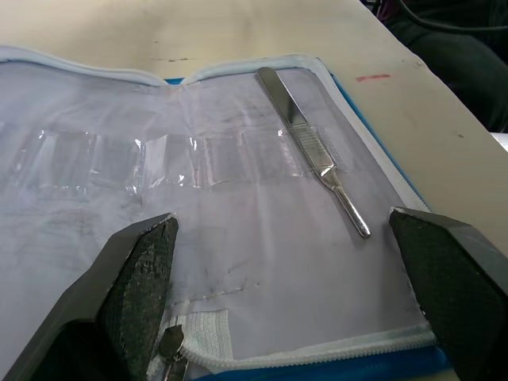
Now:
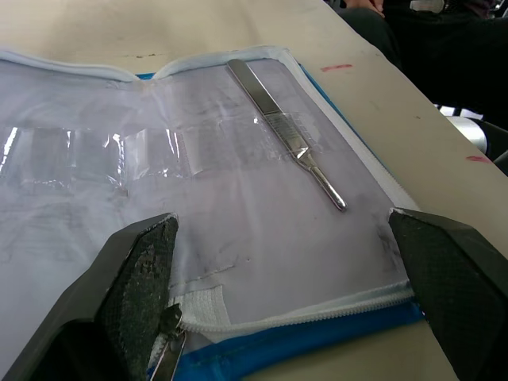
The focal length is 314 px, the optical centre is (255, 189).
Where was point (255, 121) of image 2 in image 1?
[279, 133]
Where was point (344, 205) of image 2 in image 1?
[368, 232]
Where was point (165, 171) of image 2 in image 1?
[182, 179]
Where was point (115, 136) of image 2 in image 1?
[136, 141]
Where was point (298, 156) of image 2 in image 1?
[322, 174]
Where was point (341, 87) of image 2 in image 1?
[375, 100]
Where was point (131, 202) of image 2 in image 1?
[144, 210]
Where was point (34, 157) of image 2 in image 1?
[58, 160]
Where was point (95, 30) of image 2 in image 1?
[133, 33]
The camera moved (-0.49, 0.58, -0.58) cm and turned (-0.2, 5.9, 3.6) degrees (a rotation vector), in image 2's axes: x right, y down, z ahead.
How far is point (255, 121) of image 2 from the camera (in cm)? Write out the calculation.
In image 1: (279, 133)
Lens distortion: small
With the camera's turn undone = (279, 133) rotated by (0.2, -5.9, -3.6) degrees = (243, 132)
Shift in x = 243 - 255 = -12 px
Pixels from centre = 243 - 255 = -12 px
Depth = (focal length × move right - pixels from centre × move ahead) / shift = (314 × (-0.49) - (-12) × (-0.58)) / (-12) = (-153.86 - 6.96) / (-12) = -160.82 / (-12) = 13.4 cm
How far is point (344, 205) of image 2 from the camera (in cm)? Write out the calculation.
In image 1: (368, 232)
Lens distortion: small
With the camera's turn undone = (368, 232) rotated by (0.2, -5.9, -3.6) degrees = (335, 224)
Shift in y = 224 - 205 = 19 px
Pixels from centre = 224 - 189 = 35 px
Depth = (focal length × move down - pixels from centre × move ahead) / shift = (314 × 0.58 - 35 × (-0.58)) / 19 = (182.12 - (-20.3)) / 19 = 202.42 / 19 = 10.7 cm
